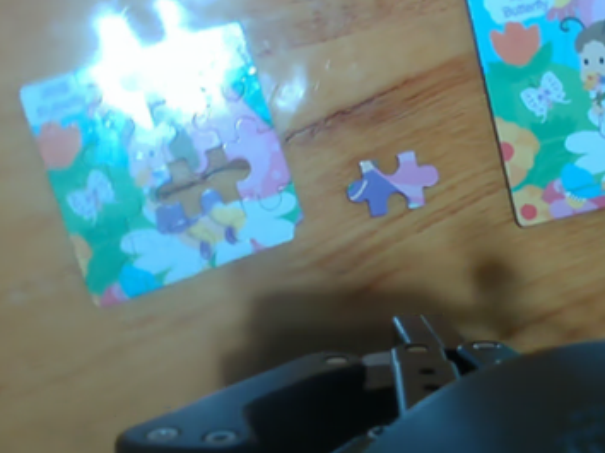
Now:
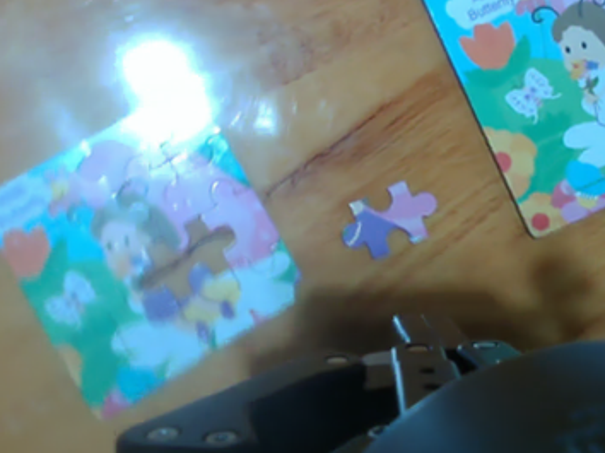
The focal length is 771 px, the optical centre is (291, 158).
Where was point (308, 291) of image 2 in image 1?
[307, 233]
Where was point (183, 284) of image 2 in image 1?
[195, 204]
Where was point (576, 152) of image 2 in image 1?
[574, 157]
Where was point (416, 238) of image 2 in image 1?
[414, 205]
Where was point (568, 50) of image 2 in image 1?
[586, 62]
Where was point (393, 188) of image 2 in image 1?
[402, 156]
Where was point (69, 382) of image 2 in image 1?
[76, 269]
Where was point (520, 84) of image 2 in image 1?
[536, 84]
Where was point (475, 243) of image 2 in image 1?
[466, 220]
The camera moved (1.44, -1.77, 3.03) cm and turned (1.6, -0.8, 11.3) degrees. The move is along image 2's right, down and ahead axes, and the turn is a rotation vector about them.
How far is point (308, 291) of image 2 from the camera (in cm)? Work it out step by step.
In image 1: (307, 233)
Lens distortion: small
With the camera's turn undone = (307, 233) rotated by (-1.6, 0.8, -11.3) degrees = (334, 249)
Parallax in y = 249 - 291 = -42 px
Pixels from centre = 249 - 158 = 91 px
Depth = (focal length * move down - pixels from centre * move ahead) / parallax = (771 * (-1.77) - 91 * 3.03) / (-42) = (-1364.67 - 275.73) / (-42) = -1640.4 / (-42) = 39.1 cm
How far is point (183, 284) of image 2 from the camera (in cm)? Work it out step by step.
In image 1: (195, 204)
Lens distortion: small
With the camera's turn undone = (195, 204) rotated by (-1.6, 0.8, -11.3) degrees = (219, 242)
Parallax in y = 242 - 284 = -42 px
Pixels from centre = 242 - 158 = 84 px
Depth = (focal length * move down - pixels from centre * move ahead) / parallax = (771 * (-1.77) - 84 * 3.03) / (-42) = (-1364.67 - 254.52) / (-42) = -1619.19 / (-42) = 38.6 cm
